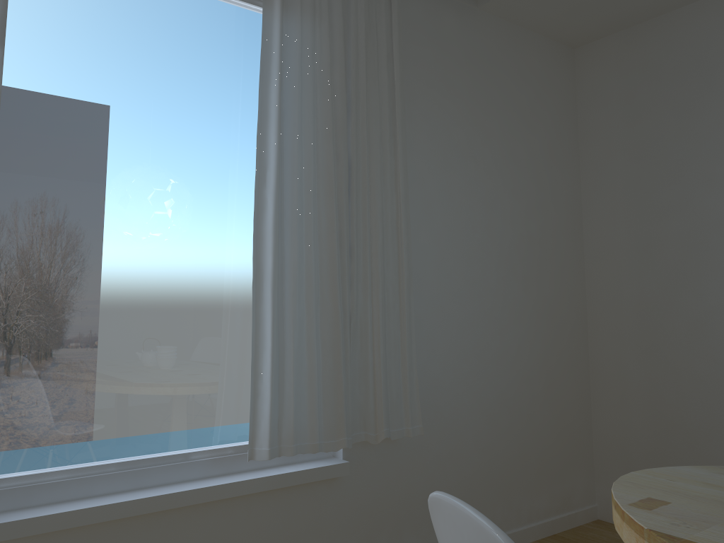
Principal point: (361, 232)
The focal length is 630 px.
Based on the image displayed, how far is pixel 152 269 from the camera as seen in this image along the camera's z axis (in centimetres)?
221

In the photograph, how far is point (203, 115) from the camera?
2387 millimetres

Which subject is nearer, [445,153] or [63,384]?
[63,384]

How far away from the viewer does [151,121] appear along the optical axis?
2.26m

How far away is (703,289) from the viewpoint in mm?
3070

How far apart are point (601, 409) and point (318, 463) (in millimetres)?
1816

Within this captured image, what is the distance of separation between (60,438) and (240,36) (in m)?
1.61

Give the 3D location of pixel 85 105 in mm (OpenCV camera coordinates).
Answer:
(-942, -430, 2131)

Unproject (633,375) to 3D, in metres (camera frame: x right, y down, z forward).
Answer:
(1.44, 0.76, 3.33)

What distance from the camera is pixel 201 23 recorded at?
2.42 metres

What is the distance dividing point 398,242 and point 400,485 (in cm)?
103

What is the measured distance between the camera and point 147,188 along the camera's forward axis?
2.23 m

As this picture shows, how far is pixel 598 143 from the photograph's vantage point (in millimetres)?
3599

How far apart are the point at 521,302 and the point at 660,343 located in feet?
2.43

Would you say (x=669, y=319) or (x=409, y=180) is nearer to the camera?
(x=409, y=180)

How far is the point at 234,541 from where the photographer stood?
2191 mm

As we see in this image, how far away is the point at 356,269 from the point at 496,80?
144 cm

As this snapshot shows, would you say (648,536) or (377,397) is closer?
(648,536)

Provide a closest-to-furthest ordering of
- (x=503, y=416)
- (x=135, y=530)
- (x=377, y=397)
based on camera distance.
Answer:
(x=135, y=530) < (x=377, y=397) < (x=503, y=416)

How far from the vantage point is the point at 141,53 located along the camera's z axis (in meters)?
2.27

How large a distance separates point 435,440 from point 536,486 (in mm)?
757

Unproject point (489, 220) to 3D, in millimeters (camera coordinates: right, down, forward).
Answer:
(645, -59, 3161)

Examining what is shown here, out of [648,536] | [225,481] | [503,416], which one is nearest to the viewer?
[648,536]
